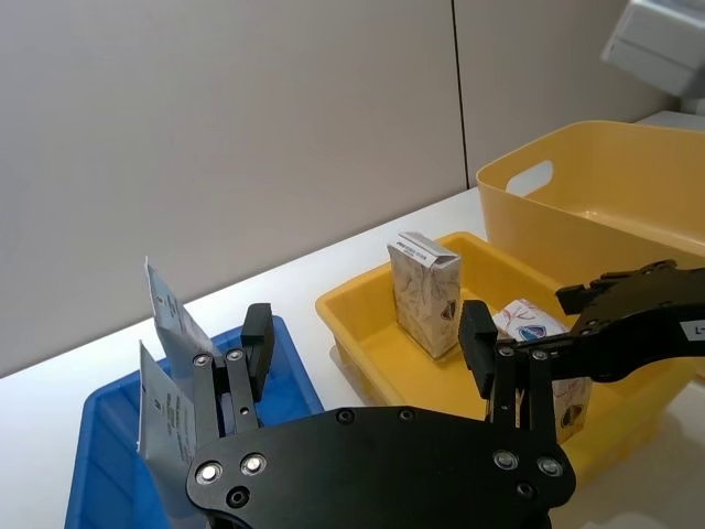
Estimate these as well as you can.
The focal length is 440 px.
Depth comparison between the spot at pixel (221,20) and the spot at pixel (312,446): which is farther?
Answer: The spot at pixel (221,20) is farther.
Camera distance of the spot at pixel (213,94)?
Answer: It's roughly 0.487 meters from the lens.
What's the straight distance from the spot at pixel (184,459) over to the spot at pixel (312,446)?
Answer: I'd say 0.132 meters.
Is the distance from the camera to the spot at pixel (64,202) greater than the distance to the spot at pixel (497,69)? Answer yes or no.
Answer: no
how much deeper in the frame is the spot at pixel (381,143) than the spot at pixel (184,459)
Answer: 0.395 meters behind.
